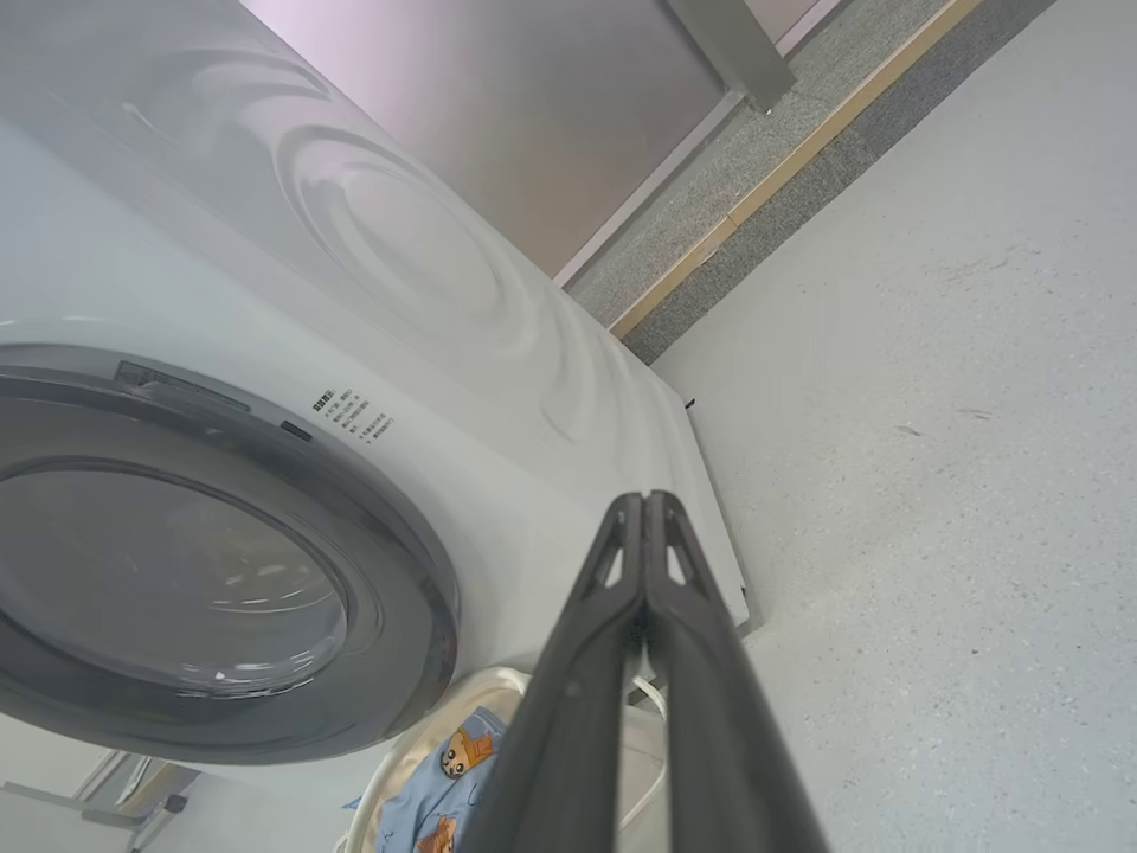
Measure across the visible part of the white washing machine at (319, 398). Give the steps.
True span ≈ 84.8 cm
Endpoints: (319, 75), (319, 795)
Apparent span = 795 - 75 = 720 px
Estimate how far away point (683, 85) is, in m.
1.23
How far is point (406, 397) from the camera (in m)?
0.41
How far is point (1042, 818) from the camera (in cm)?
38.6
